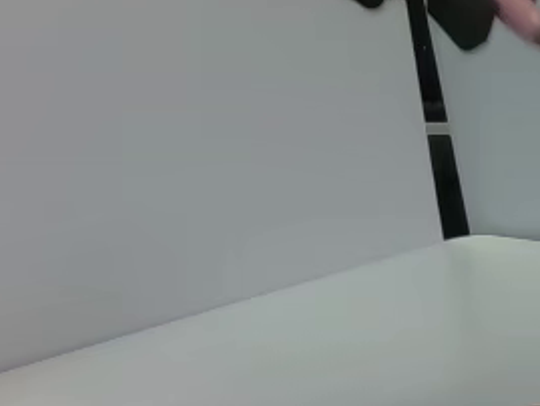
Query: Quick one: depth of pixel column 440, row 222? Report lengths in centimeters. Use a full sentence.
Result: Looking through the camera, pixel column 440, row 222 is about 99.8 cm away.
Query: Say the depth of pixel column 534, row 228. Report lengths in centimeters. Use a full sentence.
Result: The z-distance from the camera to pixel column 534, row 228 is 93.3 cm.
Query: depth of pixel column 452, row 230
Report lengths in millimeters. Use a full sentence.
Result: Pixel column 452, row 230 lies at roughly 1011 mm from the camera.
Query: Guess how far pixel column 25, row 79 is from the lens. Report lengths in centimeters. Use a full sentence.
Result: Pixel column 25, row 79 is at a depth of 84.6 cm.
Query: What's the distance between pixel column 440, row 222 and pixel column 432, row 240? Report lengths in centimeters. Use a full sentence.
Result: Pixel column 440, row 222 and pixel column 432, row 240 sit about 1.7 cm from each other.
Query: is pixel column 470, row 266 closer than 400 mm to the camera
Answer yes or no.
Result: No
